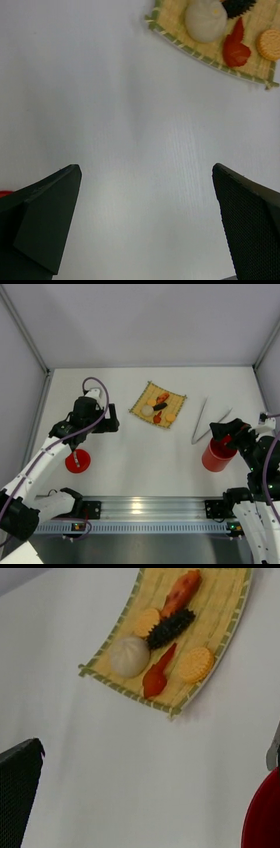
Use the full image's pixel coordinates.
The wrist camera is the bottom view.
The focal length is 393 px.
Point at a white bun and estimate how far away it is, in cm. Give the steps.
Pixel: (128, 656)
Endpoints: (123, 638), (135, 677)
Apparent size = sqrt((135 - 123)^2 + (677 - 638)^2) = 41 px
True size ≈ 5.5 cm
Distance from the camera = focal length * true size / apparent size = 393 * 5.5 / 41 = 52.7 cm
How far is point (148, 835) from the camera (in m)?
0.435
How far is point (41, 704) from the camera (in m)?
0.663
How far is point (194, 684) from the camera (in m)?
0.459
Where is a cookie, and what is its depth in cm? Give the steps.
Pixel: (194, 663)
Endpoints: (181, 680), (210, 651)
Apparent size = sqrt((210 - 181)^2 + (680 - 651)^2) = 41 px
True size ≈ 4.8 cm
Distance from the camera = focal length * true size / apparent size = 393 * 4.8 / 41 = 46.0 cm
